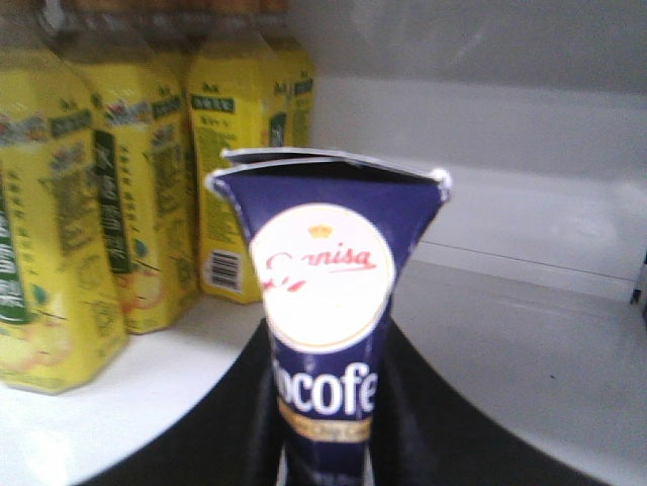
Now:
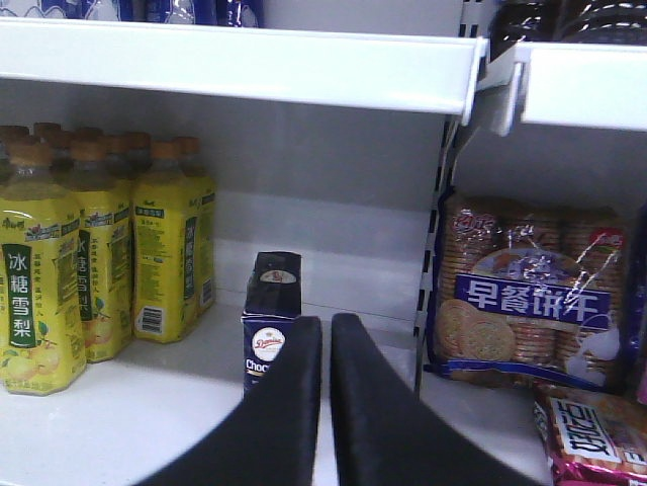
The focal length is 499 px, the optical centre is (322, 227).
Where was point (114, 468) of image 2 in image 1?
out of view
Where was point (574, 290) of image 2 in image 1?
out of view
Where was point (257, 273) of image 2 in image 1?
hidden
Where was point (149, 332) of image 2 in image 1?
[222, 287]
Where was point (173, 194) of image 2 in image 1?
[248, 74]
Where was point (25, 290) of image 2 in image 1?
[4, 232]
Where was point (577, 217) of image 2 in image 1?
out of view
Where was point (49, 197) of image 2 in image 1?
[20, 69]
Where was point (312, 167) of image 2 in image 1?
[475, 28]
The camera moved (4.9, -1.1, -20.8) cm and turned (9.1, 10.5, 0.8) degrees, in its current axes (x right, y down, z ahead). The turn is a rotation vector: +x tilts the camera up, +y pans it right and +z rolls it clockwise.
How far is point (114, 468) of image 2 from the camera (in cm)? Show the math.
In image 1: out of view, so can't triangulate
Depth ≈ 36.8 cm
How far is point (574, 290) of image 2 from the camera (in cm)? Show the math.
In image 1: out of view, so can't triangulate
Depth ≈ 47.4 cm
